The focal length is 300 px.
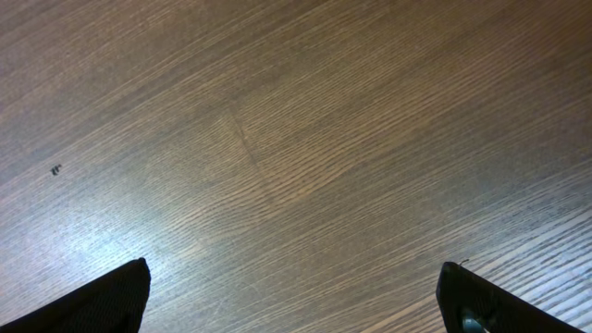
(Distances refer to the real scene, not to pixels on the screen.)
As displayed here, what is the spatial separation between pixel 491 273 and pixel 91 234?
0.348 m

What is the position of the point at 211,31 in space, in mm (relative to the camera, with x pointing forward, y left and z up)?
(276, 76, 123)

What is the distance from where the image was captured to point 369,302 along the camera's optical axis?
0.809 ft

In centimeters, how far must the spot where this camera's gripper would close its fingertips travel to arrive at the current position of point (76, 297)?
5.6

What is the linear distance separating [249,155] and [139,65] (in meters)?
0.138

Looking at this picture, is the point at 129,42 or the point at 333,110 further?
the point at 129,42

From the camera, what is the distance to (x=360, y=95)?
0.259 m

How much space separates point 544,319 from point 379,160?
0.650ft

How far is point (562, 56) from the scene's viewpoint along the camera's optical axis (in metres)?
0.245

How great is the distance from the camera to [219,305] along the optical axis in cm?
25.8

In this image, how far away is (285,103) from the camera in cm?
26.5

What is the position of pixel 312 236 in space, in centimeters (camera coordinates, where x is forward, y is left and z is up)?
(25.5, -1.6, -6.0)

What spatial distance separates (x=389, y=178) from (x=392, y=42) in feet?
0.387

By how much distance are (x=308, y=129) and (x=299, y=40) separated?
0.265ft

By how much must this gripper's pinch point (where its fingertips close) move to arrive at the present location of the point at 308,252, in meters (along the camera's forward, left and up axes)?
(0.159, -0.013, -0.039)

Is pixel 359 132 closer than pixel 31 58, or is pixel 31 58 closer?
pixel 359 132

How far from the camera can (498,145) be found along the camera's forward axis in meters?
0.245

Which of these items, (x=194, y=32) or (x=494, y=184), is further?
(x=194, y=32)

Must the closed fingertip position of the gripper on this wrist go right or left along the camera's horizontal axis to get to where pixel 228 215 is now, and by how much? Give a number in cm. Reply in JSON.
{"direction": "left", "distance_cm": 5.6}

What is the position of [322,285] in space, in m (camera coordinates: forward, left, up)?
(0.251, -0.024, -0.100)

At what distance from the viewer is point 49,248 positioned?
276 mm

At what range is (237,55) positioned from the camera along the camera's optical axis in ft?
0.893

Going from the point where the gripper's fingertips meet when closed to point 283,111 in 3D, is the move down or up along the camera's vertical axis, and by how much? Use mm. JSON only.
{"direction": "up", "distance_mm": 82}

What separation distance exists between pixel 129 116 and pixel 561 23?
384mm

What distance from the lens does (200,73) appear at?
0.899 feet
